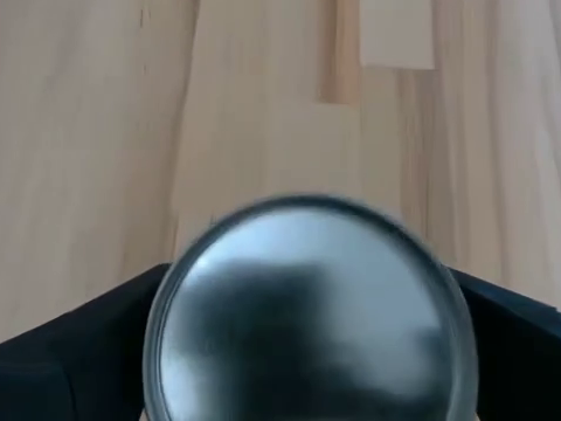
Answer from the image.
In camera coordinates, the can has a depth of 8 centimeters.
